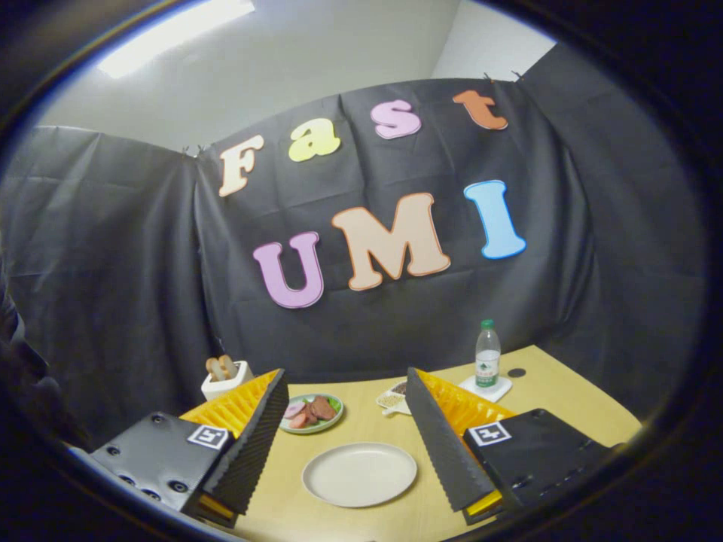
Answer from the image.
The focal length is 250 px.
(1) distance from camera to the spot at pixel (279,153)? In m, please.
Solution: 0.852 m
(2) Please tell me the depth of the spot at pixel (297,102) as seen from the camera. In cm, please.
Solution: 82.3 cm
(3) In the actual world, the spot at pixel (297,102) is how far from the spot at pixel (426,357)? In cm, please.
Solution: 131.5 cm
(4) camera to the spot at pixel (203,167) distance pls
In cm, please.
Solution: 93.7 cm
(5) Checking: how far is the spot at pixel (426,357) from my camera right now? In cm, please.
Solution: 79.9 cm
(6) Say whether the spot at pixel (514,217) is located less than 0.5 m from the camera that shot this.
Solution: no
